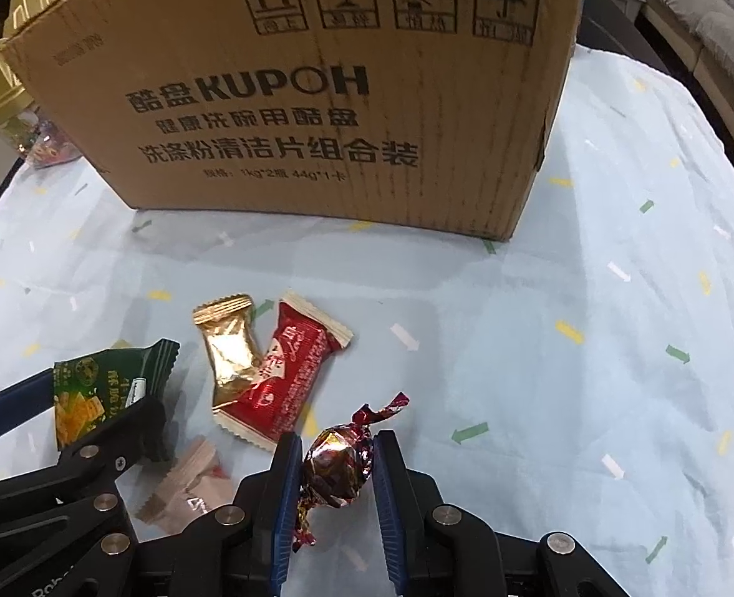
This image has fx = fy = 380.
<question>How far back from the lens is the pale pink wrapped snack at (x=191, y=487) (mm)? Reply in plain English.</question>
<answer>The z-distance from the camera to the pale pink wrapped snack at (x=191, y=487) is 122 mm.</answer>
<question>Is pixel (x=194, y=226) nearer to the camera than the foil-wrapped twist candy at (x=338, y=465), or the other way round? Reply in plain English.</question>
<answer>In the comparison between the foil-wrapped twist candy at (x=338, y=465) and pixel (x=194, y=226), the closer to the camera is the foil-wrapped twist candy at (x=338, y=465).</answer>
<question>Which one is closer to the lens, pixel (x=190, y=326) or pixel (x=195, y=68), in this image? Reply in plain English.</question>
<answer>Of pixel (x=190, y=326) and pixel (x=195, y=68), the shallower in depth is pixel (x=195, y=68).</answer>
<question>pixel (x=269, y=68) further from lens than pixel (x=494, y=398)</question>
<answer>no</answer>
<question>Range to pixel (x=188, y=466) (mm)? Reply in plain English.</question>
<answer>From the lens, pixel (x=188, y=466) is about 129 mm away.</answer>
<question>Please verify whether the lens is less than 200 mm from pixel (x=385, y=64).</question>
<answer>yes</answer>
